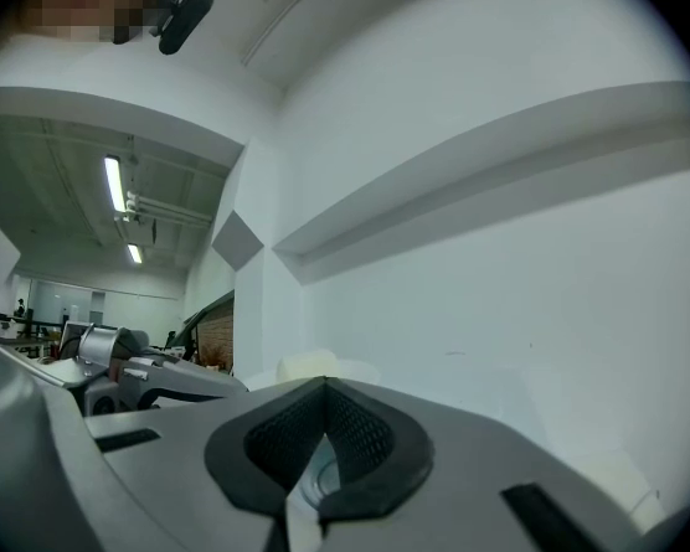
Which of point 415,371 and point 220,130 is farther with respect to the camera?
point 220,130

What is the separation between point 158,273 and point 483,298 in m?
6.215

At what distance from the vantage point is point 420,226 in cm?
52.3

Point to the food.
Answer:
[307,365]

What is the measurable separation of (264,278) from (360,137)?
2.002ft

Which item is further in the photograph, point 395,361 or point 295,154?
point 295,154

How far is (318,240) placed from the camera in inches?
29.38

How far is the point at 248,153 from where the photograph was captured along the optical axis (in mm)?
795

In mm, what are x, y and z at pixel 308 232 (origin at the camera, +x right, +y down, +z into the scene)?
(-134, -162, 678)

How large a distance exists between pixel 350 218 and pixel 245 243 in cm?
50.7

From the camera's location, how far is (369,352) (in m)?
0.557

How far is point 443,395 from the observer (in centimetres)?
39.1

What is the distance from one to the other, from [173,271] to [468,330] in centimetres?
616.4

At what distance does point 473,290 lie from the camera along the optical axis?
1.329 ft

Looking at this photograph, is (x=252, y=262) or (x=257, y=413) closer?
(x=257, y=413)

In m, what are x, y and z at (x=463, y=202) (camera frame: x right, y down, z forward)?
(0.318, -0.197, 0.447)

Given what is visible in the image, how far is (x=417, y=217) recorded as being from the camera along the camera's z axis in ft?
1.744

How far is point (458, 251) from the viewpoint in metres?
0.443
